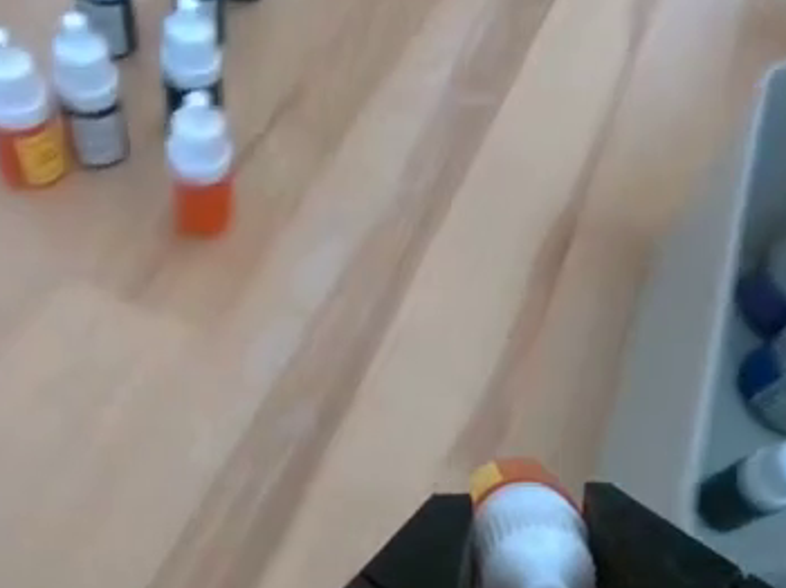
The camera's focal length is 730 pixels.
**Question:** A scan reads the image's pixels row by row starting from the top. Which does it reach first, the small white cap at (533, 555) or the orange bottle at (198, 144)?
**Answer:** the orange bottle

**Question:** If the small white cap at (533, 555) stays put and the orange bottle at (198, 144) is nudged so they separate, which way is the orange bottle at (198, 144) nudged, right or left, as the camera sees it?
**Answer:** left

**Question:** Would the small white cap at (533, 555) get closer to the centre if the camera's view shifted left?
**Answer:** no

